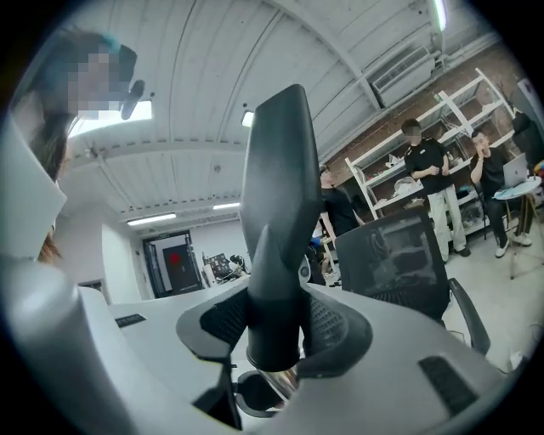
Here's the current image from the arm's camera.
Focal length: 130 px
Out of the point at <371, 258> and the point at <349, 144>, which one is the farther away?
the point at <349, 144>
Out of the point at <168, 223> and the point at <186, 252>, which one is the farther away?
the point at <186, 252>
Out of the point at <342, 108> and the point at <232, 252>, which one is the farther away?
the point at <232, 252>
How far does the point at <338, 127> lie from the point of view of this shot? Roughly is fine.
250cm
